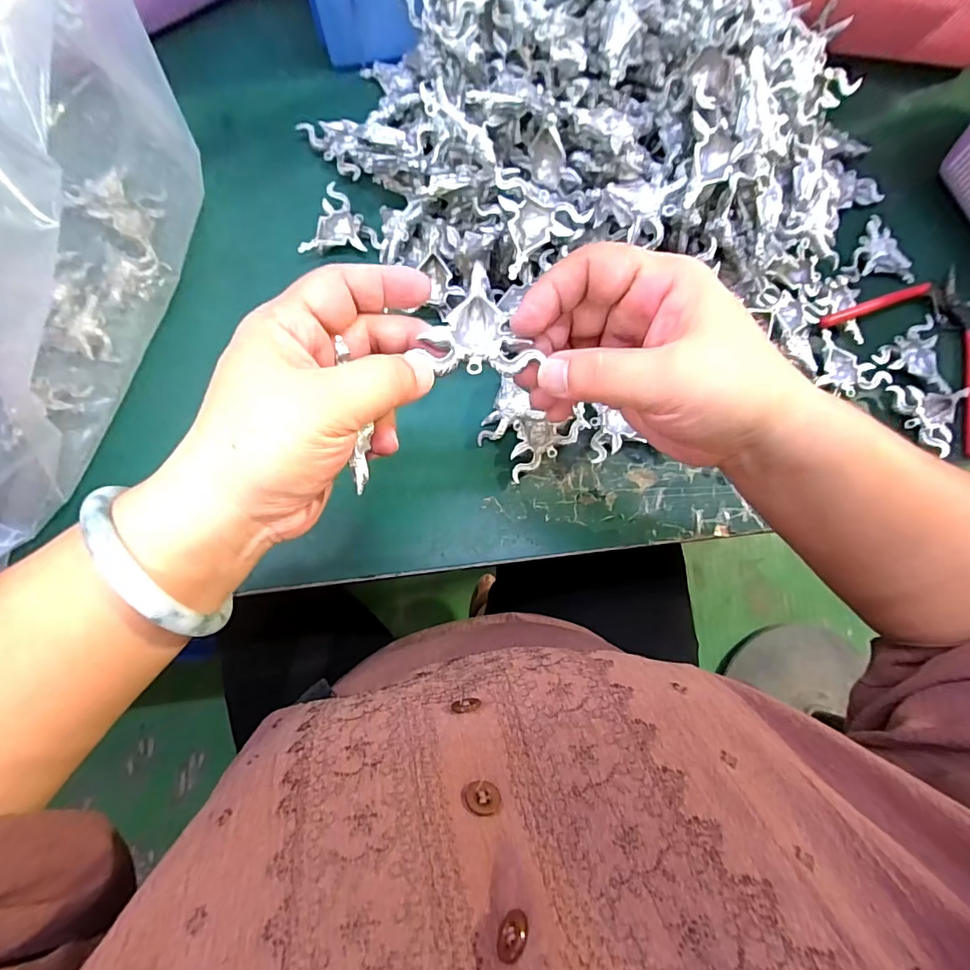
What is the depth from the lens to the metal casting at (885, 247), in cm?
38.3
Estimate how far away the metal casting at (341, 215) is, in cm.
36.8
